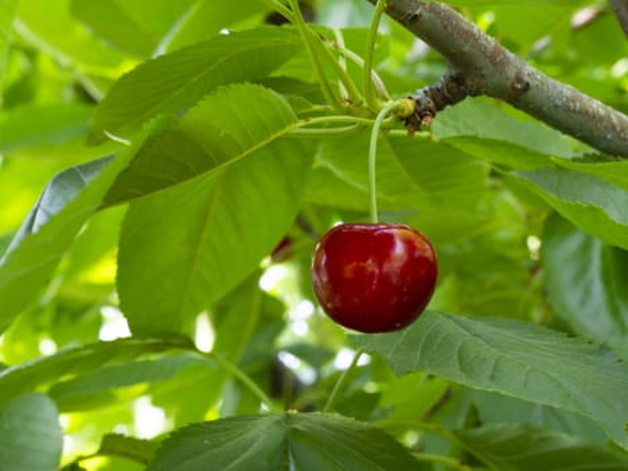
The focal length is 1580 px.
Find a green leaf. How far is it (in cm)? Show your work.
Position in the image: (190, 76)
Opposite edges: (96, 116), (295, 35)
Apparent size = sqrt((295 - 96)^2 + (116 - 35)^2) = 215 px
Actual size ≈ 4.6 cm
Distance = focal length * actual size / apparent size = 1580 * 4.6 / 215 = 33.8 cm
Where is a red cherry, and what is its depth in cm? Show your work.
Position in the image: (374, 275)
Opposite edges: (312, 273), (436, 276)
Apparent size = sqrt((436 - 312)^2 + (276 - 273)^2) = 124 px
Actual size ≈ 2.4 cm
Distance = focal length * actual size / apparent size = 1580 * 2.4 / 124 = 30.6 cm
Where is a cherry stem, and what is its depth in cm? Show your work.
Position in the image: (374, 155)
Opposite edges: (371, 221), (386, 104)
Apparent size = sqrt((386 - 371)^2 + (221 - 104)^2) = 118 px
Actual size ≈ 2.3 cm
Distance = focal length * actual size / apparent size = 1580 * 2.3 / 118 = 30.8 cm
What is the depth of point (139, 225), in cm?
33.8
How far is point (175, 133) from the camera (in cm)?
29.8
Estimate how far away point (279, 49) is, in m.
0.337
